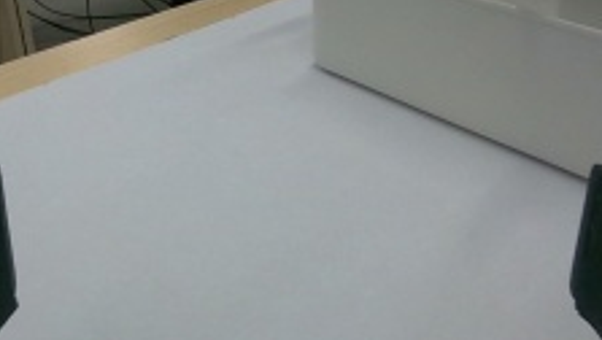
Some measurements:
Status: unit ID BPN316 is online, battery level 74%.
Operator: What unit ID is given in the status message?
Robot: The unit ID is BPN316.
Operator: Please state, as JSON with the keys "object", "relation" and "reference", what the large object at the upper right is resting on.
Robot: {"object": "white box-like container", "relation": "on", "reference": "pale, flat surface"}
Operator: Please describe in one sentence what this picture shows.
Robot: The picture shows a white box-like container on a pale, flat surface with a light wooden edge, with dark gripper fingers visible at the left and right sides and some dark cables in the background.
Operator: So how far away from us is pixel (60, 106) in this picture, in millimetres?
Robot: 409
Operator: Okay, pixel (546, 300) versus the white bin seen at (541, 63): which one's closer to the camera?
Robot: pixel (546, 300)
